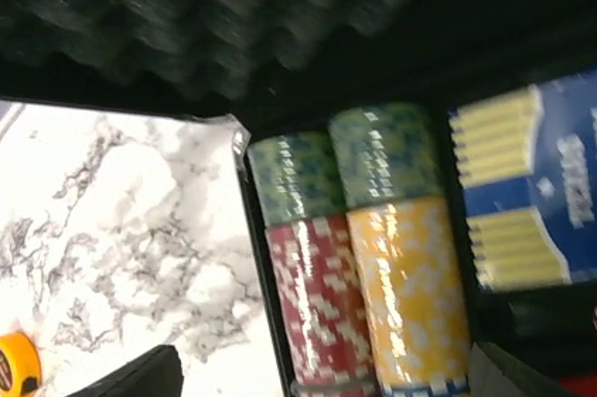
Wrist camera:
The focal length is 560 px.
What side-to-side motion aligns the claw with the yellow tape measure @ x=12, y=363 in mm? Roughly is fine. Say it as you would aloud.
left by two hundred seventy-three millimetres
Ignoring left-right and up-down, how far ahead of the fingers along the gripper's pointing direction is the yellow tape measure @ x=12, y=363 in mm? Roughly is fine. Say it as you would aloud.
one hundred sixty-six millimetres
